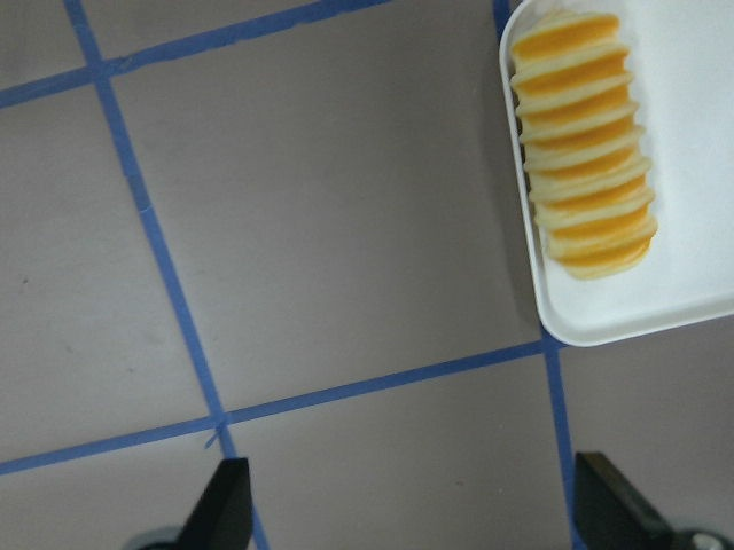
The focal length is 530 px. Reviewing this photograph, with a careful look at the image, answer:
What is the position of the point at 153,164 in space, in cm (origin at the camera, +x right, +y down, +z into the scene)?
(-13.3, -6.8, 32.8)

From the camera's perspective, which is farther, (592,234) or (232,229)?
(232,229)

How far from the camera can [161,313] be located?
355 mm

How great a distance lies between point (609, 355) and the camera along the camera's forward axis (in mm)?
369

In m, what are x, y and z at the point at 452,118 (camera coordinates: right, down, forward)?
(0.050, -0.095, 0.323)

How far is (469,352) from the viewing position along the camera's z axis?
366mm

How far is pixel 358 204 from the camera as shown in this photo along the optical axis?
1.104ft

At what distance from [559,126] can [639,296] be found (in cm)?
13.7

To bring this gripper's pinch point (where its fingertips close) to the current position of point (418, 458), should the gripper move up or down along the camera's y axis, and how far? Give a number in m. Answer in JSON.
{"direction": "down", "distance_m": 0.077}

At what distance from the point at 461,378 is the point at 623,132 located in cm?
18.6

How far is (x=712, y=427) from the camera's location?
385 mm

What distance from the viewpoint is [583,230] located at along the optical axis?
30.7 centimetres

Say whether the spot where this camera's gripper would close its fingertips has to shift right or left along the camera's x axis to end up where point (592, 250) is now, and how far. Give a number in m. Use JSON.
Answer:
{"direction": "right", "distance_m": 0.118}

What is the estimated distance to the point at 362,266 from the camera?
1.141 ft

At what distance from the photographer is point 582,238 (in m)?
0.310

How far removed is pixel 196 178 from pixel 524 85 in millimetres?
201

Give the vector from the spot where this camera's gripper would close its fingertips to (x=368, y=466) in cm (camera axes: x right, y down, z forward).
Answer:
(-1.2, 8.3, 23.1)

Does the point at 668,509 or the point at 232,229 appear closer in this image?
the point at 232,229

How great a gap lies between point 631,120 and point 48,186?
0.346m

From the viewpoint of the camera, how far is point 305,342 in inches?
14.27

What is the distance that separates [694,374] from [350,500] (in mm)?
263

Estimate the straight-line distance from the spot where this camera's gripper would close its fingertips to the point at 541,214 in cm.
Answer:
20.4

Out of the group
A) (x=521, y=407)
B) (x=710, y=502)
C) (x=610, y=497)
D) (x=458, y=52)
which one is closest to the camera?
(x=610, y=497)

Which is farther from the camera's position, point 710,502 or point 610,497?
point 710,502

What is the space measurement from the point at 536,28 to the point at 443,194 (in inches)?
4.14

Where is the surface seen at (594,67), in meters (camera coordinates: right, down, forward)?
(0.117, -0.109, 0.277)

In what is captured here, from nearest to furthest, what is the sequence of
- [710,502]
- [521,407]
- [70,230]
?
1. [70,230]
2. [521,407]
3. [710,502]
